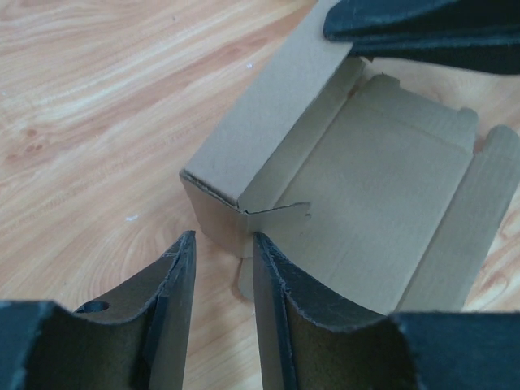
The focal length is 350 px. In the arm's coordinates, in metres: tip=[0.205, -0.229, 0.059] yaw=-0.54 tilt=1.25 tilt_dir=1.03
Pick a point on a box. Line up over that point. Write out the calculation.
Box: pixel (335, 166)
Going straight down, the gripper lands at: (222, 260)
Gap right in the image ≈ 0.067 m
Gap up in the image ≈ 0.055 m
Image right, in the arm's axes = (cos(yaw), sin(yaw)) = (cos(-0.54), sin(-0.54)) = (0.858, -0.514)
Image up, in the arm's axes = (-sin(yaw), cos(yaw)) = (0.514, 0.858)
Move = gap right · image right + gap up · image up = 0.067 · (0.858, -0.514) + 0.055 · (0.514, 0.858) = (0.086, 0.013) m
Goal = tip + move = (0.205, -0.229) + (0.086, 0.013) = (0.291, -0.216) m
Distance to move = √(0.086² + 0.013²) = 0.087 m
Already lined up (within 0.02 m)? 0.087 ≥ 0.02, so no
